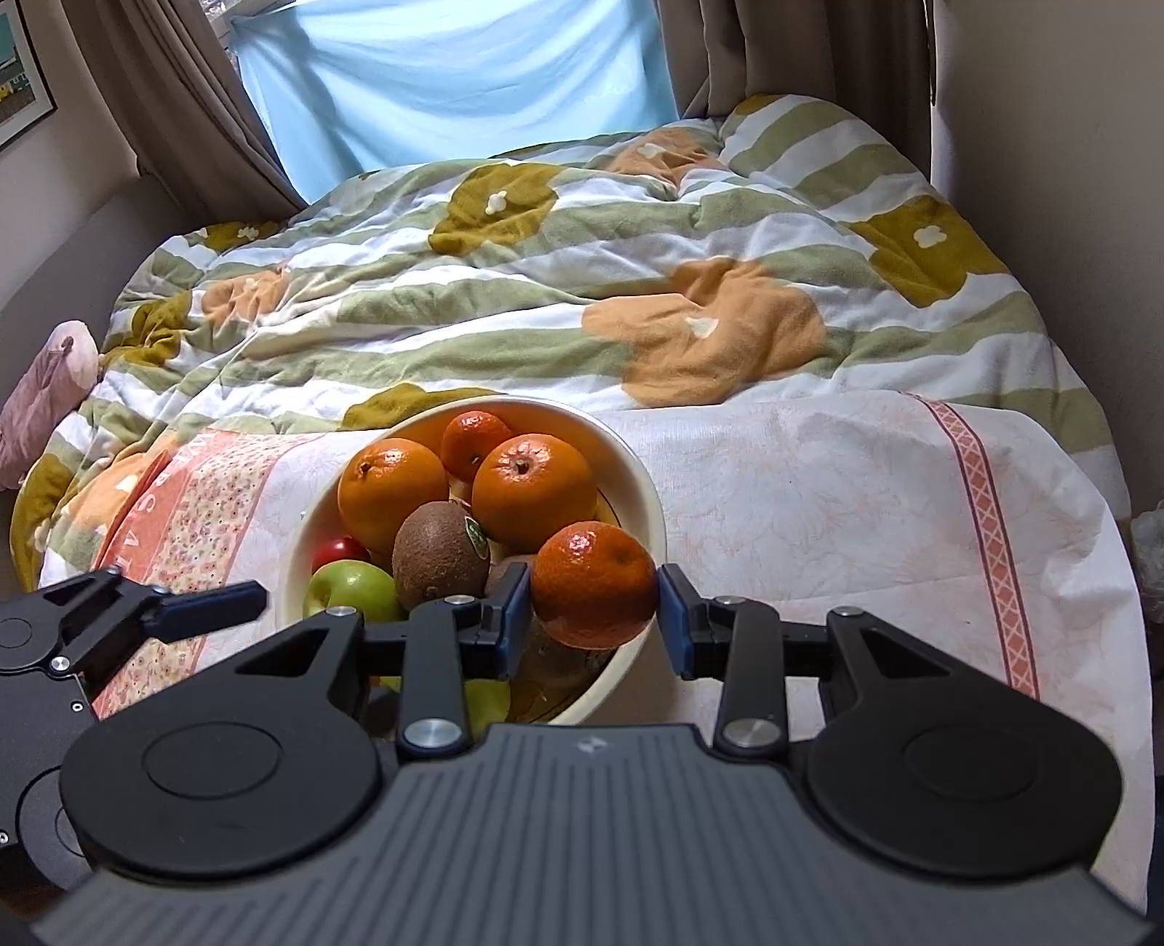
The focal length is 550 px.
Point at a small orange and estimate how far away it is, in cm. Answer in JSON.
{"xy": [591, 583], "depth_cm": 12.9}
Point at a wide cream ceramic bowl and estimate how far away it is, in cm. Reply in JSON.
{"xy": [620, 474], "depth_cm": 25.9}
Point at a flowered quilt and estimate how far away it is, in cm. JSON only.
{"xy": [762, 254], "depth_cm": 66.0}
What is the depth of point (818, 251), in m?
0.62
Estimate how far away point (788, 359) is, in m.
0.57
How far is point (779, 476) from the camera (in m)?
0.27
